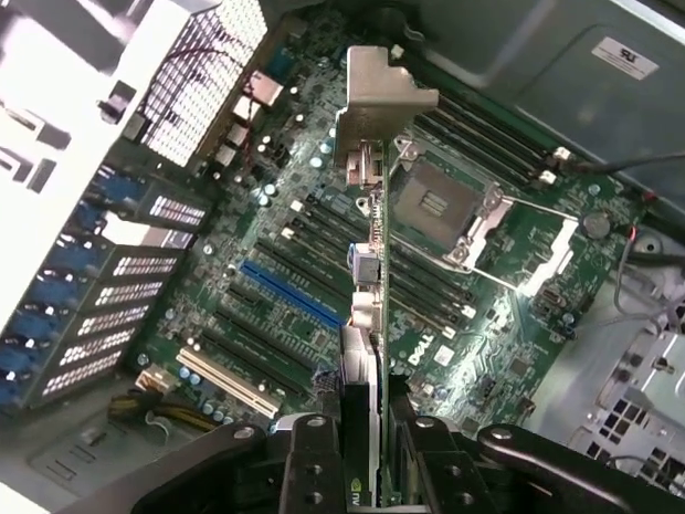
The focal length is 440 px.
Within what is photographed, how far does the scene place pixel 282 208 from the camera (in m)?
0.34

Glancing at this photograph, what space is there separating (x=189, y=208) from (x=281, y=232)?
72 mm

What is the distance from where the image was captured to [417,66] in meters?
0.33

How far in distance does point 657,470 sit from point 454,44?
12.34 inches

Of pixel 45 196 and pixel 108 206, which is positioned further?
pixel 108 206

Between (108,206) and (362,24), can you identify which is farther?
(362,24)

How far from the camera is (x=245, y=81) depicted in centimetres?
30.5

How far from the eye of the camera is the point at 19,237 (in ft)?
0.61

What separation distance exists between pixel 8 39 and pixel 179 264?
237 millimetres

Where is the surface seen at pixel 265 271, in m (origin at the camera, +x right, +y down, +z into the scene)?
(-0.059, 0.011, 0.332)

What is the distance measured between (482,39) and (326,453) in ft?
0.91

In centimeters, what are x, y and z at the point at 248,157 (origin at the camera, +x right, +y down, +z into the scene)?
(-7.1, -7.5, 32.8)

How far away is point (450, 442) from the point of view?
98 mm

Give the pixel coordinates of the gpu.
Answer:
(379,268)

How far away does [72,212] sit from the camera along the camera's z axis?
0.620 feet

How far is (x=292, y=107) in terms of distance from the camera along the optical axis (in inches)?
13.22

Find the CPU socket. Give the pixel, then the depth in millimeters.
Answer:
(460, 207), 331 millimeters

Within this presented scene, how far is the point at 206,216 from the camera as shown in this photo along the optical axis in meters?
0.33

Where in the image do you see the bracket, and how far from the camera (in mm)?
(381, 97), 114 mm

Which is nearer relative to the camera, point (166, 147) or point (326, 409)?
point (326, 409)
